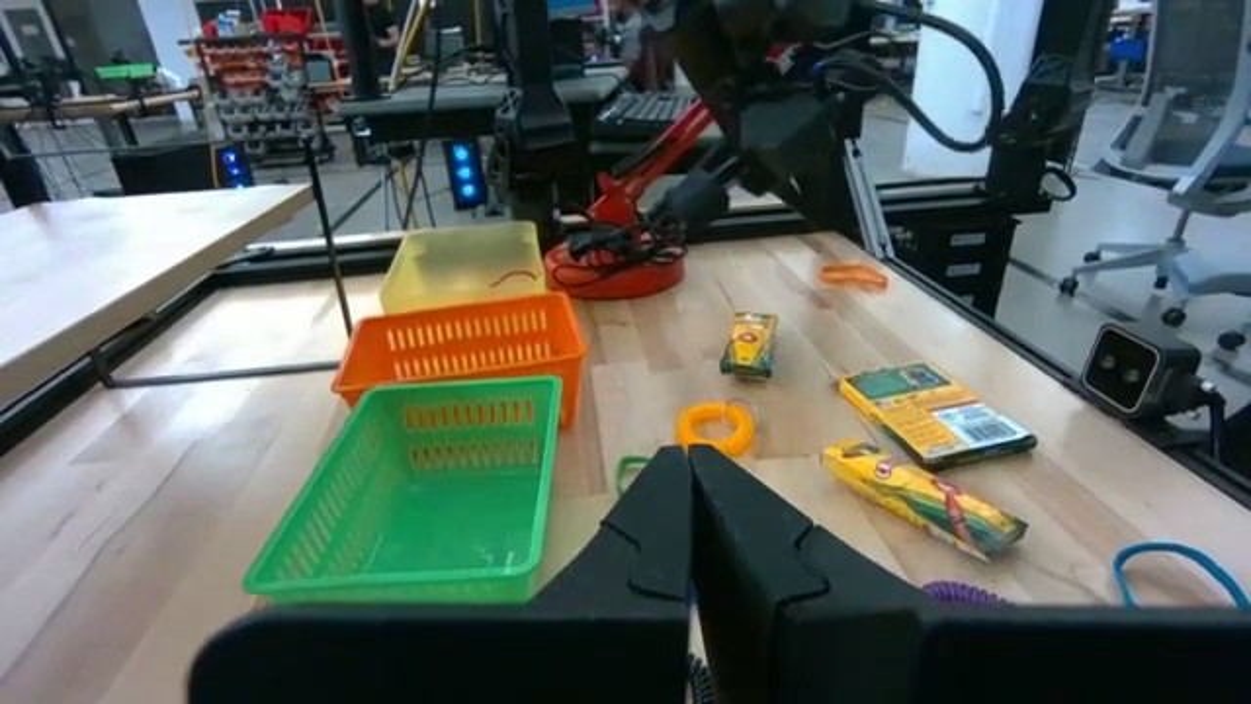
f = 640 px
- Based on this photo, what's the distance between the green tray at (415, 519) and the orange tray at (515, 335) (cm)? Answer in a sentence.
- The distance separating the green tray at (415, 519) and the orange tray at (515, 335) is roughly 17.3 centimeters.
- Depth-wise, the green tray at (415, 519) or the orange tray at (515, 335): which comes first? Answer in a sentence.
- From the camera's viewpoint, the closer of the green tray at (415, 519) and the orange tray at (515, 335) is the green tray.
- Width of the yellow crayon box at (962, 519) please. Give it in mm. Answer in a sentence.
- Width-wise, the yellow crayon box at (962, 519) comes in at 25 millimeters.
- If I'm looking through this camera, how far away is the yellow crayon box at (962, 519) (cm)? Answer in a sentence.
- The estimated depth of the yellow crayon box at (962, 519) from the camera is 29.4 centimeters.
